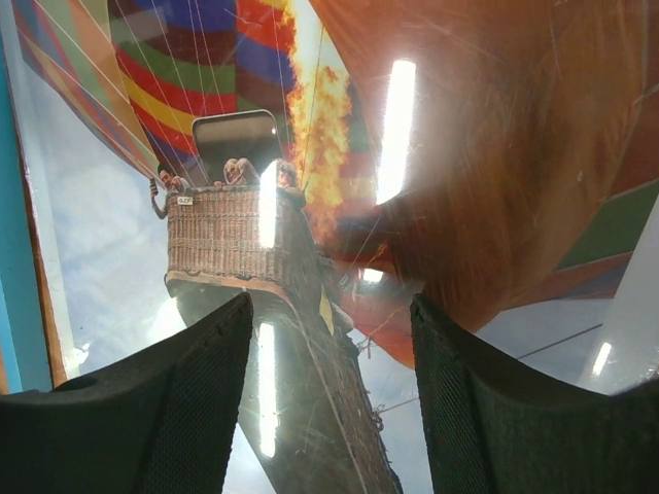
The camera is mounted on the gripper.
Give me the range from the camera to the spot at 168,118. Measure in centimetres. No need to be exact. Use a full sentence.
From the viewpoint of this photo, the spot at 168,118 is 18 cm away.
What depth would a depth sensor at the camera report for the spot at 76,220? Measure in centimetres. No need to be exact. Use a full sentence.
Relative to the camera, the spot at 76,220 sits at a depth of 24 cm.
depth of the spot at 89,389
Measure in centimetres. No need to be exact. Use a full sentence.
The spot at 89,389 lies at roughly 7 cm from the camera.
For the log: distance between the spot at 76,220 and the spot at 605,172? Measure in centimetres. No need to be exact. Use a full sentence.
The direct distance between the spot at 76,220 and the spot at 605,172 works out to 25 cm.
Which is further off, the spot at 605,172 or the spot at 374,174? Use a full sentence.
In this photo, of the spot at 605,172 and the spot at 374,174, the more distant one is the spot at 374,174.
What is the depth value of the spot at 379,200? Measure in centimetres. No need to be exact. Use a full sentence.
In this image, the depth of the spot at 379,200 is roughly 14 cm.
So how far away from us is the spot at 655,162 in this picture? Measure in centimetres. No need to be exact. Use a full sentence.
The image puts the spot at 655,162 at a depth of 10 cm.
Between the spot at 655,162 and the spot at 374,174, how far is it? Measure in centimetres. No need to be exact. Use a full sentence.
The distance from the spot at 374,174 to the spot at 655,162 is 8 cm.
